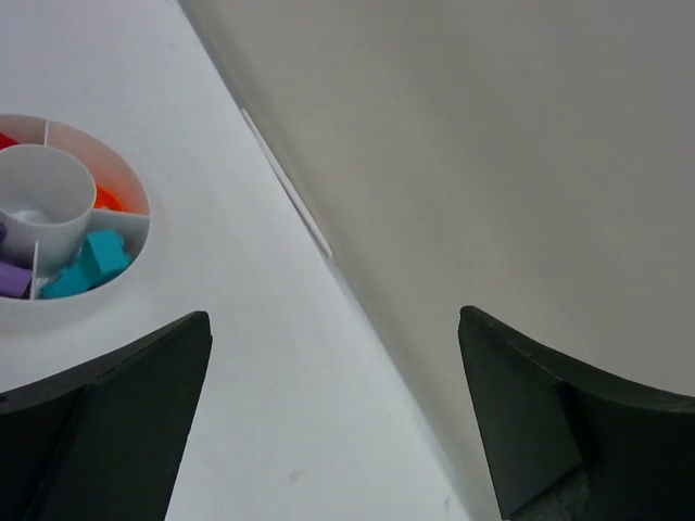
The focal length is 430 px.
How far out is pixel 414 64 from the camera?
43.1 centimetres

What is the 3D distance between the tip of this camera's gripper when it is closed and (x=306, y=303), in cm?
37.6

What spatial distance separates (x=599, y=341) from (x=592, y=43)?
26.0 cm

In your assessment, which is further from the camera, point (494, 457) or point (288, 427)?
point (288, 427)

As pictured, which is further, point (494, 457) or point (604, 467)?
point (494, 457)

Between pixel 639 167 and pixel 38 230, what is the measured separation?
0.439 metres

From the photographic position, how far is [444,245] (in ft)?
1.560

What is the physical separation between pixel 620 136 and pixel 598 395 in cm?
34.5

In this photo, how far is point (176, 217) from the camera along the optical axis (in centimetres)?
45.9

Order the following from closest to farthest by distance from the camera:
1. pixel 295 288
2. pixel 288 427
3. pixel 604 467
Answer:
pixel 604 467
pixel 288 427
pixel 295 288

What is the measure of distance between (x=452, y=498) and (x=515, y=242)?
339 millimetres

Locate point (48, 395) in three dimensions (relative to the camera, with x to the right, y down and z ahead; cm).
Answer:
(-5.5, 2.4, 7.8)

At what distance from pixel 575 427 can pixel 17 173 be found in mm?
347

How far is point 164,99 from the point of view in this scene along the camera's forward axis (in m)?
0.511

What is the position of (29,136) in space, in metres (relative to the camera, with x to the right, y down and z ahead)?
(-0.243, -0.097, 0.322)

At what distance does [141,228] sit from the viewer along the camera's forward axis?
335 millimetres

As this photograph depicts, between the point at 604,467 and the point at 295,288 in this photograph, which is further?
the point at 295,288

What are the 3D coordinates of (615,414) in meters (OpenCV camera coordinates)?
(0.039, 0.022, 0.062)

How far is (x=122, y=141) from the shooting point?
0.455m

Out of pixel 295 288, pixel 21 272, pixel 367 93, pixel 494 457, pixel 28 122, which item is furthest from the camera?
pixel 295 288

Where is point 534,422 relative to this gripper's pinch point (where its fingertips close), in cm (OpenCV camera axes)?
(4.4, 1.4, -6.0)

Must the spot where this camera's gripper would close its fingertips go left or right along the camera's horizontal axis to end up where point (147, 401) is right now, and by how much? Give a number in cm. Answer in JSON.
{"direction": "left", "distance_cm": 4.3}

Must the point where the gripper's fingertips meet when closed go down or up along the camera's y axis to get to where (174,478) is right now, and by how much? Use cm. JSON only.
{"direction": "down", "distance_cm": 4.0}

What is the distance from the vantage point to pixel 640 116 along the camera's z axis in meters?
0.330

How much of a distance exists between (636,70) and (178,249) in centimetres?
43.6

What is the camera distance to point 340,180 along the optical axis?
541 mm

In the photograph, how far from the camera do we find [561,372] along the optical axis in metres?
0.086
